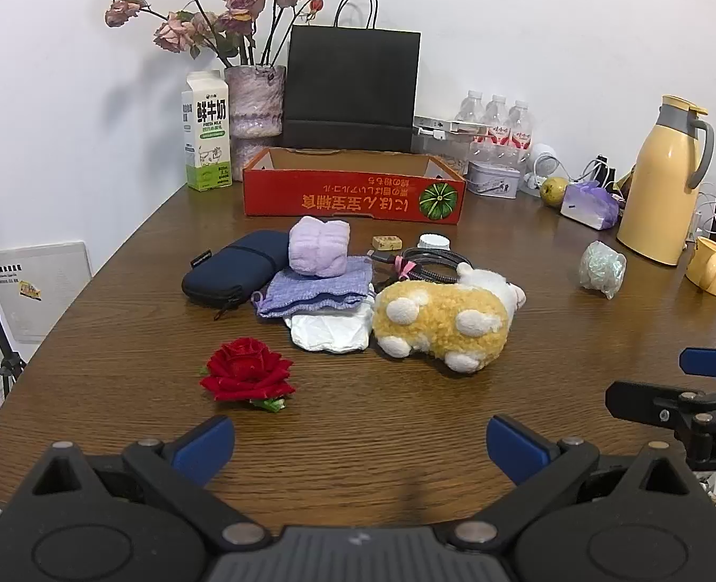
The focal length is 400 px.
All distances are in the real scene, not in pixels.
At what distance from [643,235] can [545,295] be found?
1.191ft

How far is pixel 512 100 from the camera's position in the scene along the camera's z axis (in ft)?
2.700

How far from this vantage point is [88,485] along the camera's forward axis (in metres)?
0.062

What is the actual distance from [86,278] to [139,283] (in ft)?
2.437

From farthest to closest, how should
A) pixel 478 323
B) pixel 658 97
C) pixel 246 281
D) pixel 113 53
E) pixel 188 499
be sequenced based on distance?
pixel 658 97, pixel 113 53, pixel 246 281, pixel 478 323, pixel 188 499

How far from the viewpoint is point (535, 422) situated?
0.240 meters

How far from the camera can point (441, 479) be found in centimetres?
20.1

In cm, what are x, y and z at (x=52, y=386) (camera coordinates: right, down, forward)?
(-23.5, 6.8, 23.1)

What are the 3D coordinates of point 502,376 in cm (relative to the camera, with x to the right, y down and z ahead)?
(11.0, 6.4, 28.3)

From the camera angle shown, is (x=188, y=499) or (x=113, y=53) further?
(x=113, y=53)

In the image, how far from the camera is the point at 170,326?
312mm

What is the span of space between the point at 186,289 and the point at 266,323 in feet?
0.281

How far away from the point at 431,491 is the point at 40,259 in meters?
1.162

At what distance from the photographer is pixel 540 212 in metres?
0.728

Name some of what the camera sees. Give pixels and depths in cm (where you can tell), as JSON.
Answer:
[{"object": "black paper bag", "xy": [350, 89], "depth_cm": 69.5}, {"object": "coiled cable", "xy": [429, 259]}, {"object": "yellow-and-white plush sheep", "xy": [444, 319], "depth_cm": 26.8}, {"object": "milk carton", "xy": [206, 134], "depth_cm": 65.2}, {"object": "clear crumpled bag", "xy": [602, 268]}, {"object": "red cardboard box", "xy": [354, 197], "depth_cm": 55.9}]

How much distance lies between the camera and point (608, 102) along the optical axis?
32.39 inches

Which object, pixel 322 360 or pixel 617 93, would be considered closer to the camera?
pixel 322 360

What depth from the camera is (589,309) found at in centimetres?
38.8
